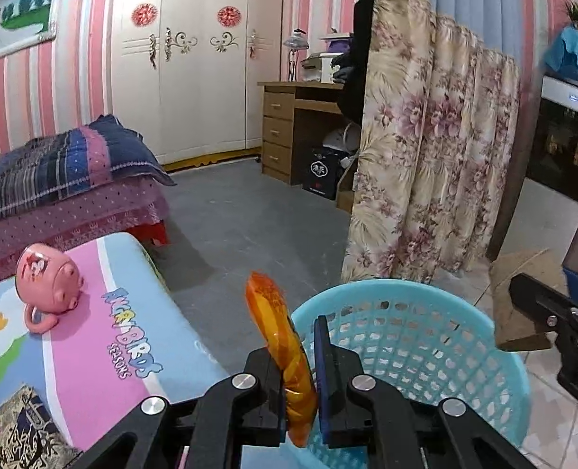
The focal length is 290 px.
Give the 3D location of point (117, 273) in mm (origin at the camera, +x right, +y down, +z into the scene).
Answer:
(-223, 47, 332)

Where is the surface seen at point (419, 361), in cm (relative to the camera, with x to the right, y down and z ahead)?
(17.1, 16.5, 33.1)

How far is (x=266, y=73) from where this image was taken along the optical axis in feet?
8.16

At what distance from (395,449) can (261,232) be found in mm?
1428

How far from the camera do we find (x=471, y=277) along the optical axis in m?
1.15

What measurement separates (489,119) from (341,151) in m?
1.09

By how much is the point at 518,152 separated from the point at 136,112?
251.5 cm

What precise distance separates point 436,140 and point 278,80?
7.728 ft

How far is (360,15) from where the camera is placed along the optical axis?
3.146 feet

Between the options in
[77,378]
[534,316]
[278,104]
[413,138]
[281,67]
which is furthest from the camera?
[281,67]

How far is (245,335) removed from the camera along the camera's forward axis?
0.89 m

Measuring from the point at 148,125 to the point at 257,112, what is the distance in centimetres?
103.8

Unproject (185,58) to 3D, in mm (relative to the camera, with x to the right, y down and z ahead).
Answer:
(-859, -1455, 1990)

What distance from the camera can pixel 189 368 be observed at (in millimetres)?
230

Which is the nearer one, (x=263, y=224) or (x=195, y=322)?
(x=195, y=322)

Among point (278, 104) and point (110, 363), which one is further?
point (278, 104)

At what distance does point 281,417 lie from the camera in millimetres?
62

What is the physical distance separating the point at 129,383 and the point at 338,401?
0.22 metres

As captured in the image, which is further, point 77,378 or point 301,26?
point 301,26

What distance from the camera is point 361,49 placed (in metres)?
1.09

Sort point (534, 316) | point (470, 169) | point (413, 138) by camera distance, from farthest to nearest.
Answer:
point (470, 169)
point (413, 138)
point (534, 316)

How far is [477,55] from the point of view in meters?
0.61

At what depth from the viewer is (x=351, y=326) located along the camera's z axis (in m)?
0.33
